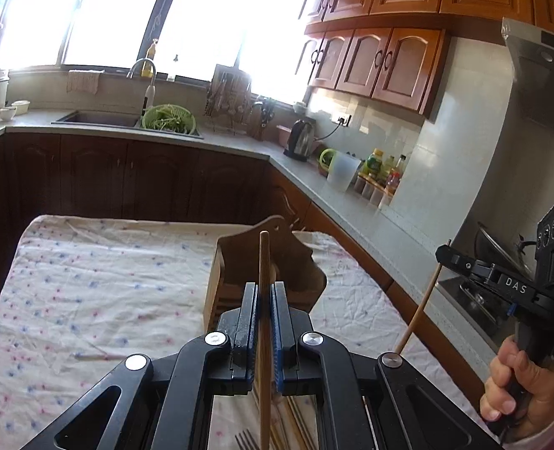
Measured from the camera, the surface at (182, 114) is 128 cm away.
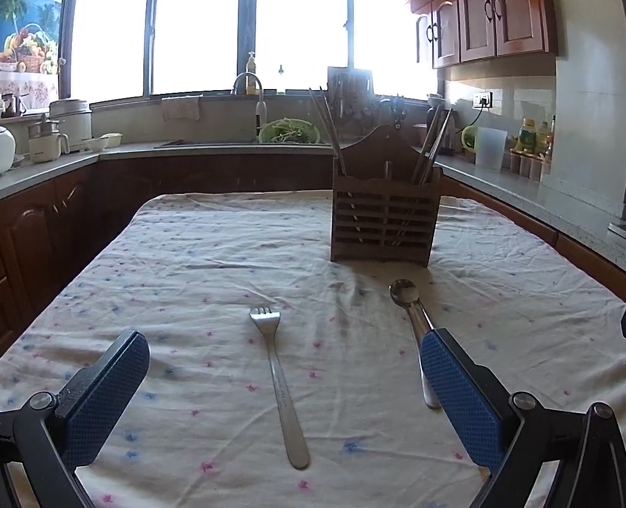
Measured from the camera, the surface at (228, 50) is 175 cm away.
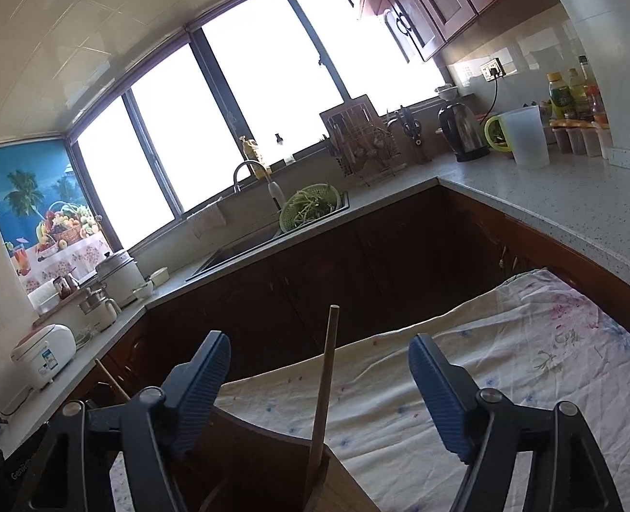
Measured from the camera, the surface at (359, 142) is 130 cm away.
